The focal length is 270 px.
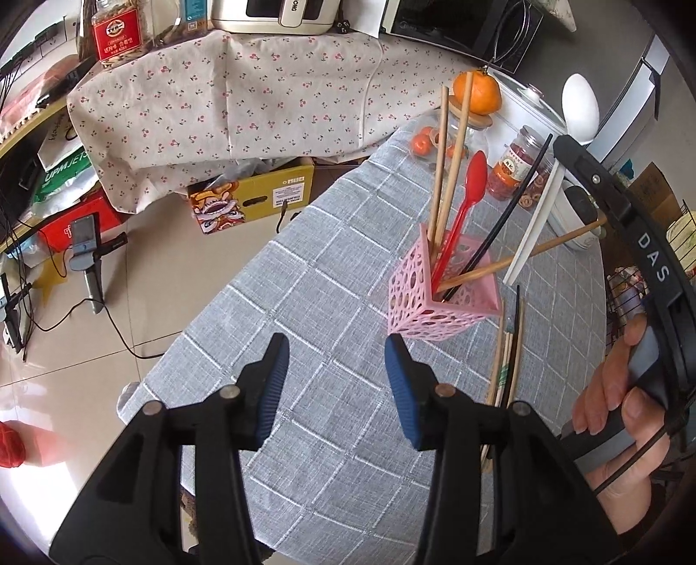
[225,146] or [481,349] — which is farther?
[225,146]

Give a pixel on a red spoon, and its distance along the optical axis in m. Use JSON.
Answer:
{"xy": [472, 187], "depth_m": 0.185}

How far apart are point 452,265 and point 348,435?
19.5 centimetres

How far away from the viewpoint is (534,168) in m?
0.177

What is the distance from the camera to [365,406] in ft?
0.773

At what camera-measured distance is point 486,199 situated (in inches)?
16.15

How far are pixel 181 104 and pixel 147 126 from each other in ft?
0.247

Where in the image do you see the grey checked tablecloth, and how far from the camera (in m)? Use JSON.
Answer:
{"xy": [313, 304], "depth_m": 0.274}

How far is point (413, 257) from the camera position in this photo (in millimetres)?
239

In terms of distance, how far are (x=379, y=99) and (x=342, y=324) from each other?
0.511m

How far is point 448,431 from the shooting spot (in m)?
0.060

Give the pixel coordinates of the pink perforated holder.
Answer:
[418, 300]

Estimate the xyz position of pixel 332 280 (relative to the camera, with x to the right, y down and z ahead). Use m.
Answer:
(-0.004, 0.008, 0.290)

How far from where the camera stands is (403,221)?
34.7 centimetres

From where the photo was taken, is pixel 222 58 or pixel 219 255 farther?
pixel 219 255

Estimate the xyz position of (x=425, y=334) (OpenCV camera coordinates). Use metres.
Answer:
(0.092, 0.062, 0.261)

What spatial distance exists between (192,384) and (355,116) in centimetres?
57.5

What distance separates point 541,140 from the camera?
0.303m

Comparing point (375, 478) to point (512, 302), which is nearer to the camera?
point (375, 478)

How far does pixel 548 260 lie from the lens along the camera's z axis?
0.381m
